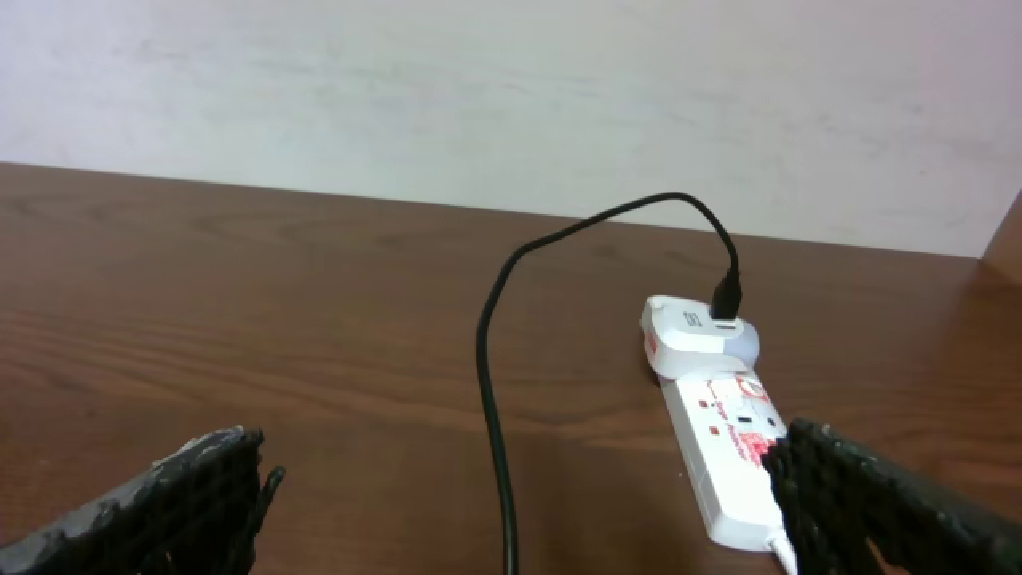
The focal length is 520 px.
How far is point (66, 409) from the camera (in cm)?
31.3
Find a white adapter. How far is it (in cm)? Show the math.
Position in the image: (700, 348)
Endpoints: (680, 447), (780, 417)
Span in the image = sqrt((780 - 680)**2 + (447 - 417)**2) = 104 px
Actual span ~ 6.7 cm
Depth = focal length * actual span / span in the image = 520 * 6.7 / 104 = 33.5 cm
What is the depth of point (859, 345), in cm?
44.4
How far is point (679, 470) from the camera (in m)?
0.310
